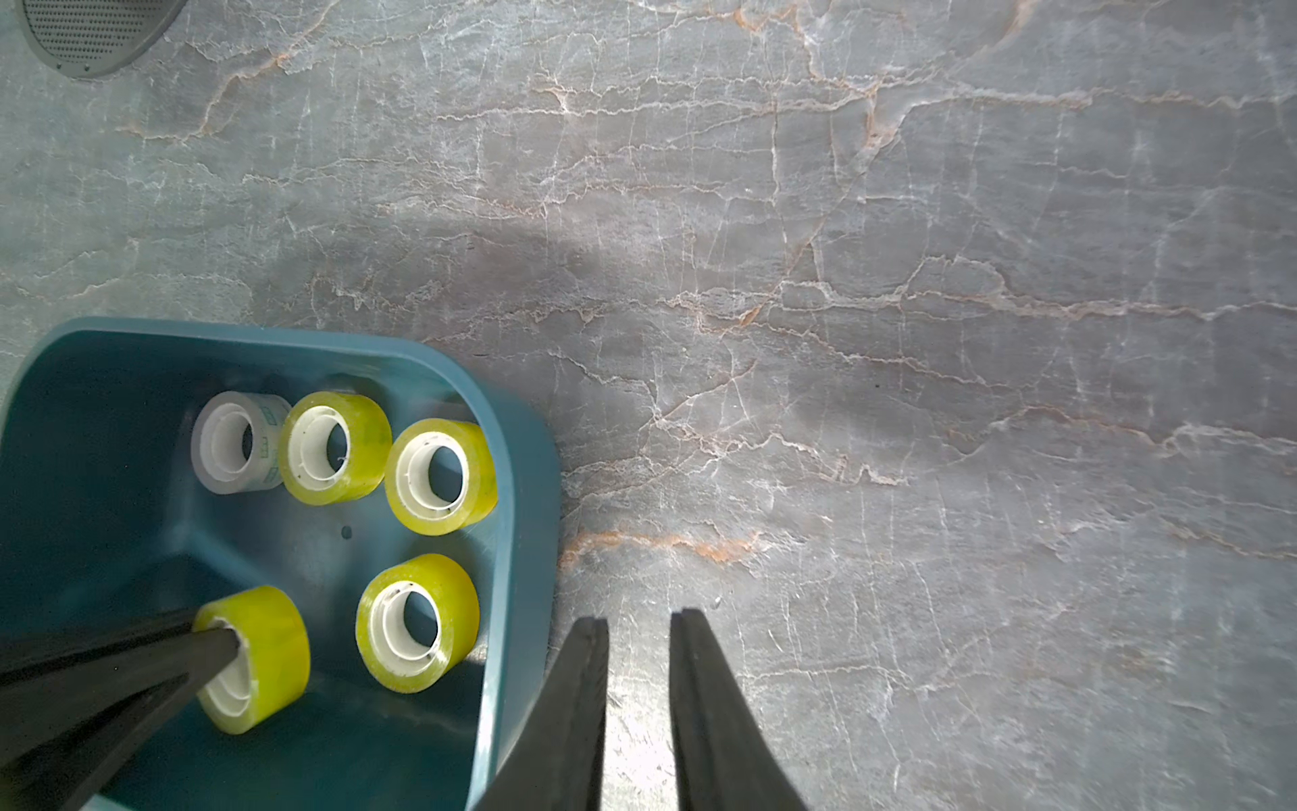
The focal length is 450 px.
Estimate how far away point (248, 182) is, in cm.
25.9
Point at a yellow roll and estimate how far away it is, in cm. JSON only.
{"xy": [259, 682], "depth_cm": 17.5}
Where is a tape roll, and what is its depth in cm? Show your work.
Pixel: (402, 663)
Opposite edges: (359, 648), (477, 600)
Size in pixels = sqrt((477 - 359)**2 + (648 - 600)**2) = 127 px
Real size ~ 5.3 cm
Depth = focal length * real size / size in pixels = 450 * 5.3 / 127 = 18.8 cm
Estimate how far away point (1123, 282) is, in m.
0.156
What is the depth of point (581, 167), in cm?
20.8
